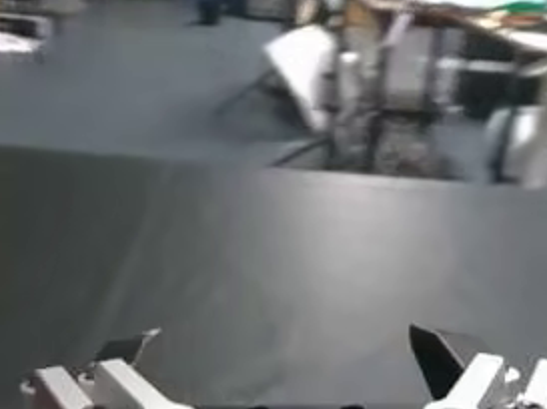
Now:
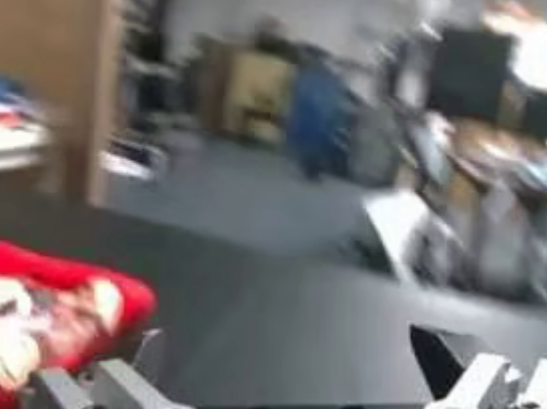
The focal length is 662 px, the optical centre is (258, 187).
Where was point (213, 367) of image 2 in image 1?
[111, 308]
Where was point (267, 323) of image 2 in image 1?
[163, 236]
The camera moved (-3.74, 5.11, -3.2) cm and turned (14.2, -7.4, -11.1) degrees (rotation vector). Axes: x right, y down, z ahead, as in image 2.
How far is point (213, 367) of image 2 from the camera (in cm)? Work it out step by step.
Same point in image 1: (111, 308)
Lens distortion: small
With the camera's turn undone = (111, 308) rotated by (-14.2, 7.4, 11.1) degrees = (153, 458)
Parallax in y = 458 − 367 = 91 px
Pixels from centre = 458 − 187 = 271 px
Depth = (focal length × move down − pixels from centre × move ahead) / parallax = (662 × 5.11 − 271 × (-3.2)) / 91 = (3382.82 − (-867.2)) / 91 = 4250.02 / 91 = 46.7 cm
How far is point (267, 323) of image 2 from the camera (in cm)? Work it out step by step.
Same point in image 1: (163, 236)
Lens distortion: small
With the camera's turn undone = (163, 236) rotated by (-14.2, 7.4, 11.1) degrees = (222, 393)
Parallax in y = 393 − 323 = 70 px
Pixels from centre = 393 − 187 = 206 px
Depth = (focal length × move down − pixels from centre × move ahead) / parallax = (662 × 5.11 − 206 × (-3.2)) / 70 = (3382.82 − (-659.2)) / 70 = 4042.02 / 70 = 57.7 cm
